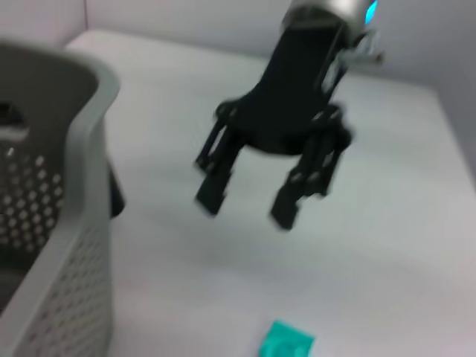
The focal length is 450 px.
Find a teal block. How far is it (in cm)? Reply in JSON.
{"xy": [287, 342], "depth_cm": 32.3}
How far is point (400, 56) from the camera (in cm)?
76.0
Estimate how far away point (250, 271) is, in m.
0.385
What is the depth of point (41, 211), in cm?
30.6
